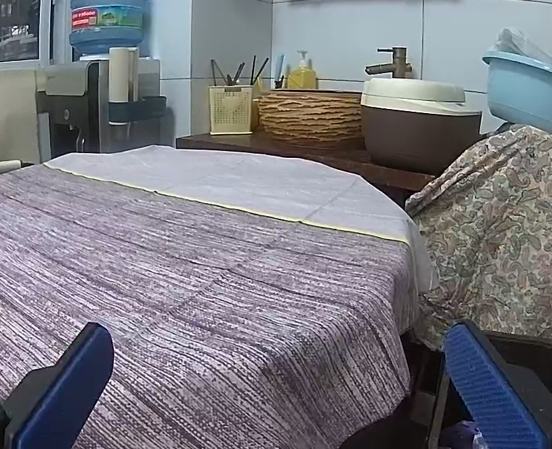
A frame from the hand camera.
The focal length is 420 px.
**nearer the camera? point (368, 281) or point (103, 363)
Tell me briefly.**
Point (103, 363) is closer.

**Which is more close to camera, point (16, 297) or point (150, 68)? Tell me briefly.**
That's point (16, 297).

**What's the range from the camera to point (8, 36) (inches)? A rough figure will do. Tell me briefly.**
Point (8, 36) sits about 47 in away.

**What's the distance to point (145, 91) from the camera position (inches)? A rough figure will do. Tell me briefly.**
Roughly 49 in.

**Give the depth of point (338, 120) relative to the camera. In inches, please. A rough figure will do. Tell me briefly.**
The depth is 38 in.

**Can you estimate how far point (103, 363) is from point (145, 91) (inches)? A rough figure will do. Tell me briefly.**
It comes to 51 in.

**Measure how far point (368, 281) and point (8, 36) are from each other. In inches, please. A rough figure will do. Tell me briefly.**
Just about 61 in.

